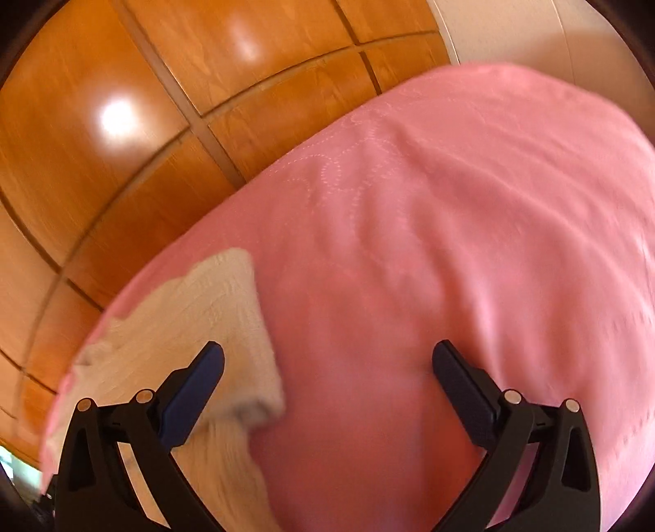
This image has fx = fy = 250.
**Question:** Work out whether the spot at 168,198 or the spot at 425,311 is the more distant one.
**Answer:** The spot at 168,198

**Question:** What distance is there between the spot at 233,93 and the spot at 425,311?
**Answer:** 16.8 inches

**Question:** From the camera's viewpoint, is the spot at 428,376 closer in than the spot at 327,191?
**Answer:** Yes

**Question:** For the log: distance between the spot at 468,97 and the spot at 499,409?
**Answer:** 16.8 inches

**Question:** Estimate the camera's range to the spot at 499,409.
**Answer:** 2.4 inches

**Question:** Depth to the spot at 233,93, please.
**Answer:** 12.6 inches

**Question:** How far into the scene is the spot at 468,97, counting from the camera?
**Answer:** 11.1 inches

